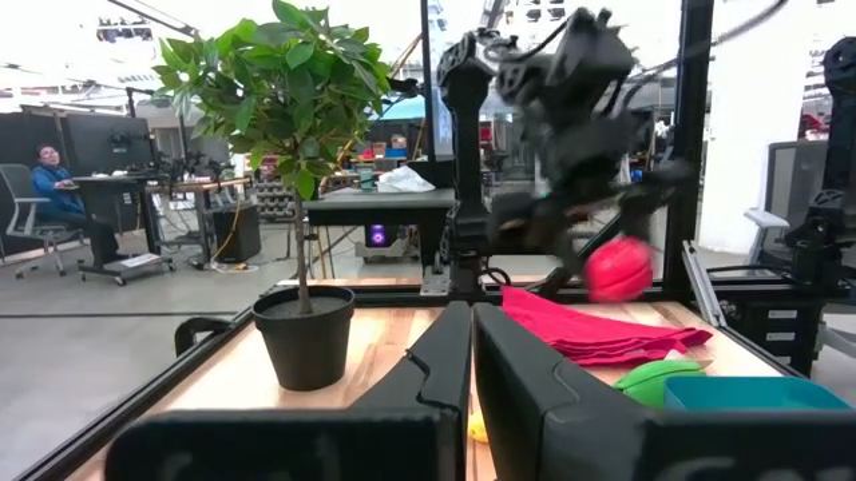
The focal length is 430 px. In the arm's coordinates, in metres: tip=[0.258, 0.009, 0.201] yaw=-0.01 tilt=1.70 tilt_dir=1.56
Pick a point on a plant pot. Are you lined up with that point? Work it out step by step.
Plant pot: pixel (304, 338)
Spot straight below the gripper: below the picture
Gap right in the picture: about -0.165 m
Gap up in the picture: about 0.353 m
Picture right, in the arm's axes = (cos(yaw), sin(yaw)) = (cos(-0.01), sin(-0.01)) = (1.000, -0.010)
Picture up, in the arm's axes = (-sin(yaw), cos(yaw)) = (0.010, 1.000)
Move = gap right * picture right + gap up * picture up = -0.165 * (1.000, -0.010) + 0.353 * (0.010, 1.000) = (-0.161, 0.355) m
Target = tip + move = (0.258, 0.009) + (-0.161, 0.355) = (0.097, 0.364) m
Distance to move = sqrt((-0.161)^2 + 0.355^2) = 0.390 m
Lined up (within 0.02 m)? 0.390 >= 0.02, so no
